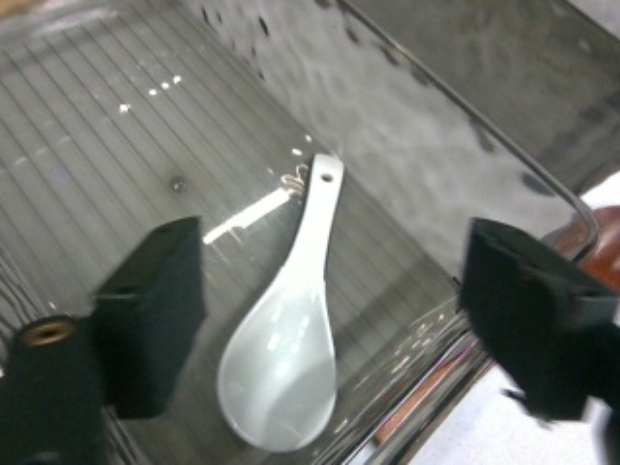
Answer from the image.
the glossy white ceramic soup spoon at pixel [291, 330] observed depth (metres) = 0.161
more remote of point [183, 183] and point [465, 113] = point [183, 183]
point [237, 210]-point [560, 219] closer to camera = point [560, 219]
Distance (point [560, 219], the glossy white ceramic soup spoon at pixel [291, 330]) (metres) = 0.102
depth at point [272, 212] (metres) = 0.199
camera-to-point [487, 173] distance (metres) = 0.158
